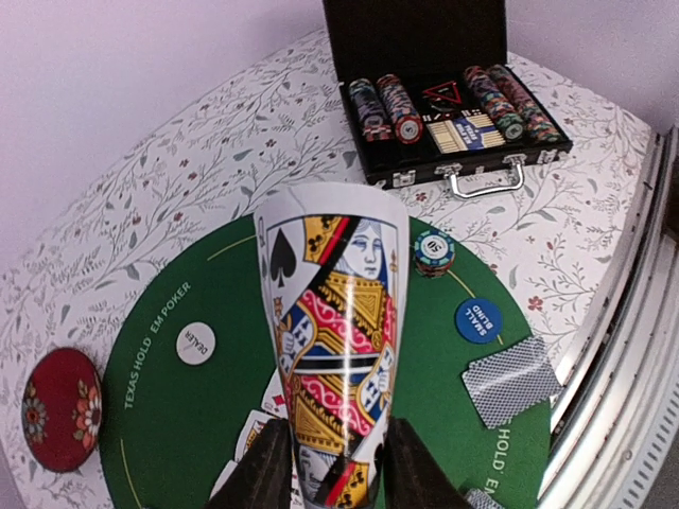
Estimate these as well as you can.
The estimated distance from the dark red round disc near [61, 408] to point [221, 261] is 0.285 m.
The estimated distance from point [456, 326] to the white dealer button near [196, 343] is 0.268 m.
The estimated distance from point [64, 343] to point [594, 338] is 0.642 m.
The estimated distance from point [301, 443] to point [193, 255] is 0.381 m.
